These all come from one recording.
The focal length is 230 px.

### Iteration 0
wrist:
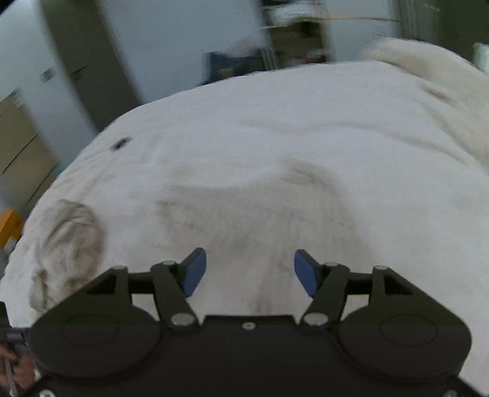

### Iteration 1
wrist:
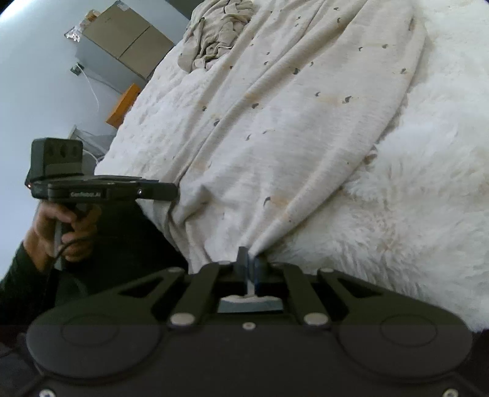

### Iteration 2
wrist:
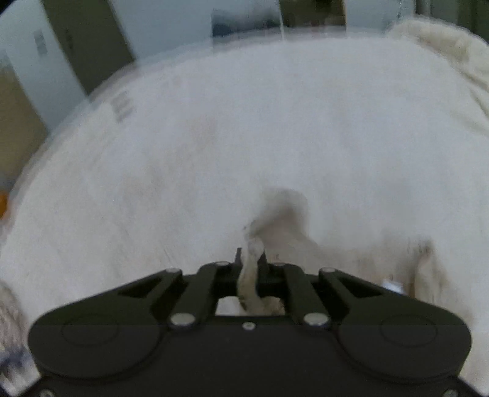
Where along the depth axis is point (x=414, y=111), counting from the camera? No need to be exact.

0.32 m

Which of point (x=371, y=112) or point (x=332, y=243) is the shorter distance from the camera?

point (x=332, y=243)

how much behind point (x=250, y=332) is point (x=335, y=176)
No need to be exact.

0.24 m

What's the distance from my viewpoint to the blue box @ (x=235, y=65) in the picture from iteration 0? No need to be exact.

1.43 m

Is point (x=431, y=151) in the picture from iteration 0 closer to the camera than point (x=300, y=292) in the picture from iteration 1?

no

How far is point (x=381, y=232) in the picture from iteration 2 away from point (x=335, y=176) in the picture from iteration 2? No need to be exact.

0.10 m

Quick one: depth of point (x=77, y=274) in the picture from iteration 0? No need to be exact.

0.31 m

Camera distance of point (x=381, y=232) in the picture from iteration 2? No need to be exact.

0.23 m

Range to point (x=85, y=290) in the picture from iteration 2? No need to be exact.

0.28 m

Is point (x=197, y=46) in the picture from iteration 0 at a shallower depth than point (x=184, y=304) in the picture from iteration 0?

no

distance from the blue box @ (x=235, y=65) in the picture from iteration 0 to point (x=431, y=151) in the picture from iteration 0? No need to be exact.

1.49 m

